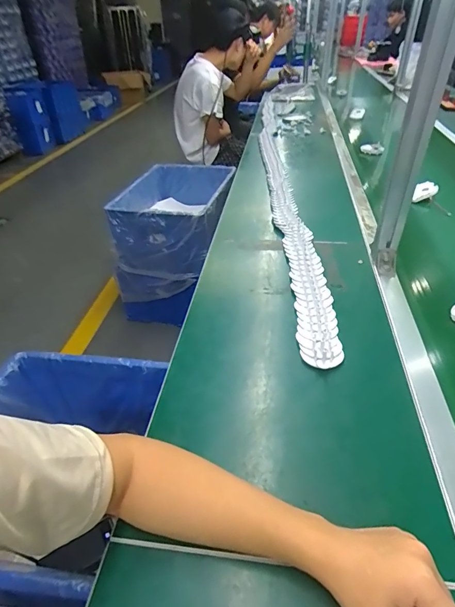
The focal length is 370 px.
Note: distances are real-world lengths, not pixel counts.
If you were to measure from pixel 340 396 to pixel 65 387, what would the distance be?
609 millimetres

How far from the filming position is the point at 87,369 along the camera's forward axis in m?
0.821

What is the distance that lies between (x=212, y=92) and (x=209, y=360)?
163.2cm

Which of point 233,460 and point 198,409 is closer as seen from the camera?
point 233,460

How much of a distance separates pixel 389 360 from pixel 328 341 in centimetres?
9.4

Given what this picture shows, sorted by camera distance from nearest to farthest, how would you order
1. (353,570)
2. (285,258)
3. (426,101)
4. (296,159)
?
(353,570) → (426,101) → (285,258) → (296,159)

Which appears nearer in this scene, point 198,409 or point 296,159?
point 198,409

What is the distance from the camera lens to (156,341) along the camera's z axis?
5.594 feet

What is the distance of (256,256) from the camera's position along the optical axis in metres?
0.841

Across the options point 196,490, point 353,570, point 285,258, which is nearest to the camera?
point 353,570

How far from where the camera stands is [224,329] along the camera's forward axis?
645 millimetres

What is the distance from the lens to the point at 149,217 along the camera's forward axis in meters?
1.401

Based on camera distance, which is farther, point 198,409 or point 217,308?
point 217,308

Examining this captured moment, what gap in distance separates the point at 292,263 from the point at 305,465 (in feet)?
1.439

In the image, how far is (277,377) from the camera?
0.553 metres

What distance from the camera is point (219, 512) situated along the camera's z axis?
1.160ft

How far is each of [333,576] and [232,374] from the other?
0.290 metres

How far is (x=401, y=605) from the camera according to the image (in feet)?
0.954

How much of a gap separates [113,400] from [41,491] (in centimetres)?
59.8

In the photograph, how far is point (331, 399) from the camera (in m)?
0.527

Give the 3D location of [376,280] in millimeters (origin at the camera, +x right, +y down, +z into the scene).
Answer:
(294, -46, 732)

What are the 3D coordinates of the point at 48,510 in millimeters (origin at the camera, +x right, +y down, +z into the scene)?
(-136, 157, 281)

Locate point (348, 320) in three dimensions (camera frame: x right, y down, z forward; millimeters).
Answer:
(209, 30, 642)
